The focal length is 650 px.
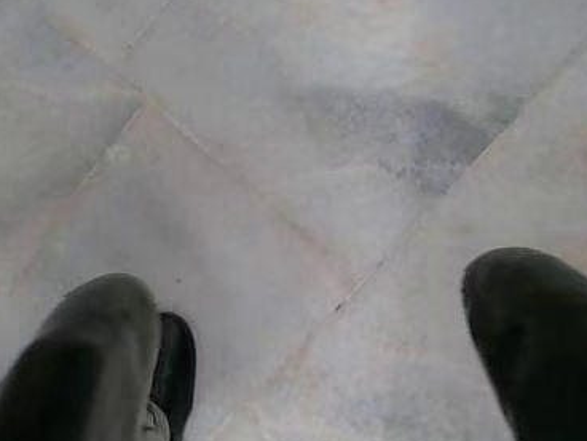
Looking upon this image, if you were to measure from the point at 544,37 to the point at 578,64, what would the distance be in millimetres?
39

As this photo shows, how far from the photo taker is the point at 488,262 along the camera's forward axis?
0.105 meters

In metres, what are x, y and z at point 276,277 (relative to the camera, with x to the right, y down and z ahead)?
(-0.017, 0.054, 0.604)

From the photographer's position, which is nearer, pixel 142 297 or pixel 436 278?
pixel 142 297

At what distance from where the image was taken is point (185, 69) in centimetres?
60.5

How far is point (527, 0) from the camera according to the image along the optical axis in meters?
0.614

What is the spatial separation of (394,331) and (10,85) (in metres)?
0.437

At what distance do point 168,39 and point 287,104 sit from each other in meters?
0.129

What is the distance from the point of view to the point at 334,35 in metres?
0.608

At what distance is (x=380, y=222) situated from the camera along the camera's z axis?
1.990 feet

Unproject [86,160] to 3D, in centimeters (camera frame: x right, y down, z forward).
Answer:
(-19.9, -5.7, 60.2)

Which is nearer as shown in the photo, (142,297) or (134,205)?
(142,297)

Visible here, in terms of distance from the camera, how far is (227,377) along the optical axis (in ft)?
1.976

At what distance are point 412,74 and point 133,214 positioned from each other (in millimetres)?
291

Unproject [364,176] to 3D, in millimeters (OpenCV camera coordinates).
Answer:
(65, -40, 610)

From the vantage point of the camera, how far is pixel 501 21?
2.012 ft

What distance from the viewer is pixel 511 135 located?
2.015 ft

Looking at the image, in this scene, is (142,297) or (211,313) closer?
(142,297)

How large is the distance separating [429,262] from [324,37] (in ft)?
0.754

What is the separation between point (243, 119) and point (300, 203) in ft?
0.315

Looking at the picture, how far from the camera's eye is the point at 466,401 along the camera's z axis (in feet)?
1.987
